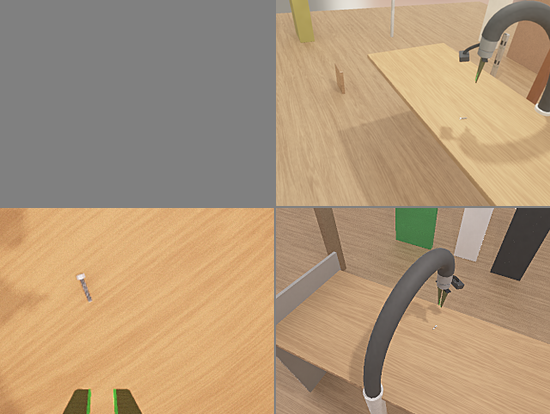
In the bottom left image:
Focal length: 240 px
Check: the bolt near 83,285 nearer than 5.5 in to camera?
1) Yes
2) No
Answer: 2) No
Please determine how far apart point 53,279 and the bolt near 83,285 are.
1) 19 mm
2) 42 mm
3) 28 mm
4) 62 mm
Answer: 2) 42 mm
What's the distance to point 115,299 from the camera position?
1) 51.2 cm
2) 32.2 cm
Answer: 2) 32.2 cm
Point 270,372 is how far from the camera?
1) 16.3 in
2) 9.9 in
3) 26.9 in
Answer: 1) 16.3 in
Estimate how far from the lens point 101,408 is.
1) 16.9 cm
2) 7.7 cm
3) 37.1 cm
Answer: 3) 37.1 cm
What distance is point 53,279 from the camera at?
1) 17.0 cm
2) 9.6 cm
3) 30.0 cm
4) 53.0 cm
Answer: 3) 30.0 cm
